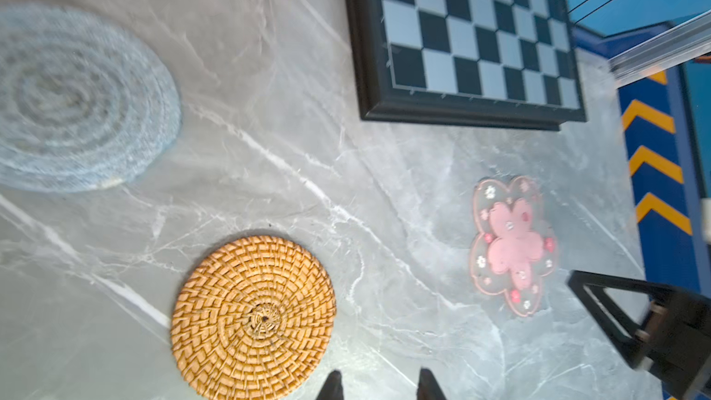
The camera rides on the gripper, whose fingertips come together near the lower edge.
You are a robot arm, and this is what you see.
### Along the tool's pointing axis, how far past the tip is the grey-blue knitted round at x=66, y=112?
4.8 inches

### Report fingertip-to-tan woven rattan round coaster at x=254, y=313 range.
6.0 inches

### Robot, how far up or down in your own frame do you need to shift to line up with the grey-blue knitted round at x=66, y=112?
2.2 inches up

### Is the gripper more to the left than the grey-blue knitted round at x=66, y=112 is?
no

